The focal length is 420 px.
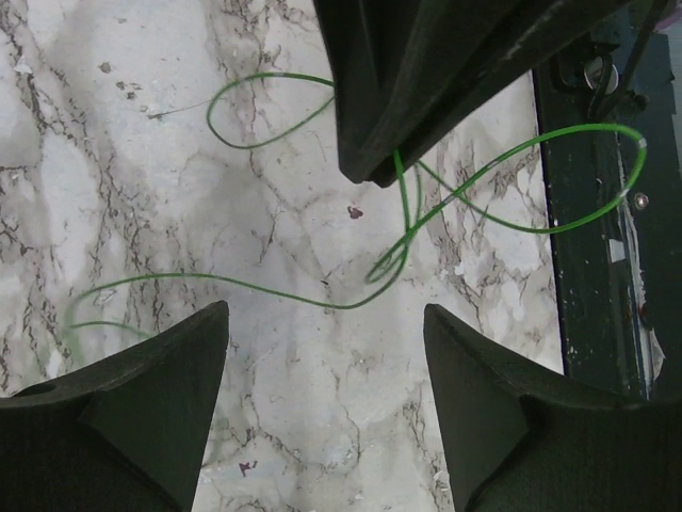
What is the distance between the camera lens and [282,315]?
234 millimetres

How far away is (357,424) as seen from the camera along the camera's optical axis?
0.239 meters

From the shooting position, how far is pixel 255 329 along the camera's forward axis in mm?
229

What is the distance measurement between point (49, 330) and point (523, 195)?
0.953 ft

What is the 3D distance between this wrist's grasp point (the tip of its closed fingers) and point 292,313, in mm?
90

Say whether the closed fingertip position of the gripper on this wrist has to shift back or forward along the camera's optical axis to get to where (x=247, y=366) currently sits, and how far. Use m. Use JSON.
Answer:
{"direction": "forward", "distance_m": 0.077}

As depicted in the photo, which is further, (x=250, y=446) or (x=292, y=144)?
(x=292, y=144)

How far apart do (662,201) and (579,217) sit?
7.8 cm

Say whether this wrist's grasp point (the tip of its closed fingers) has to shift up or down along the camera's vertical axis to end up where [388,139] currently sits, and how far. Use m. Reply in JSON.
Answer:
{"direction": "up", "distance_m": 0.048}

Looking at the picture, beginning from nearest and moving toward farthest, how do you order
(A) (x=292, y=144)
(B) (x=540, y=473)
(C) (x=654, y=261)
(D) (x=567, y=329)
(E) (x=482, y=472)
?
1. (B) (x=540, y=473)
2. (E) (x=482, y=472)
3. (A) (x=292, y=144)
4. (D) (x=567, y=329)
5. (C) (x=654, y=261)

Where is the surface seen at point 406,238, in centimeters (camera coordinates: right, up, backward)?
(3.8, 1.4, -25.4)

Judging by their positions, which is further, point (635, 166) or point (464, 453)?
point (635, 166)

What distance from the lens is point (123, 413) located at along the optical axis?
0.255ft

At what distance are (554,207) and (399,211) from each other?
11.9 cm

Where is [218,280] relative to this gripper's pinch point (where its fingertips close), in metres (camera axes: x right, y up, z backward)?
(-0.061, 0.009, -0.077)

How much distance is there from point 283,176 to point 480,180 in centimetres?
13.0

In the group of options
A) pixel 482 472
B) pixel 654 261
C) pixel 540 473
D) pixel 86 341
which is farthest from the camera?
pixel 654 261

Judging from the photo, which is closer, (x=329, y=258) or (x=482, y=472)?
(x=482, y=472)

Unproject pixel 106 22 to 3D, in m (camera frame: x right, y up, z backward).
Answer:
(-0.129, 0.129, -0.223)

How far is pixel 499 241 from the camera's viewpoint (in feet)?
0.906

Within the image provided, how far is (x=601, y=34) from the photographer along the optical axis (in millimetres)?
304

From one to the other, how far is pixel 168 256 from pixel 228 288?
1.39 inches

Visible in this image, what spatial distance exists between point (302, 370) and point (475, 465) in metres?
0.152

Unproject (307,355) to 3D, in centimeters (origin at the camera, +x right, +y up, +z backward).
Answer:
(-2.1, -5.3, -23.5)

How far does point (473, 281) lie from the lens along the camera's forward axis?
0.268 meters

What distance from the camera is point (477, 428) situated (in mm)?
90

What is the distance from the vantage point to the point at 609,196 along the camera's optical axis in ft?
0.998
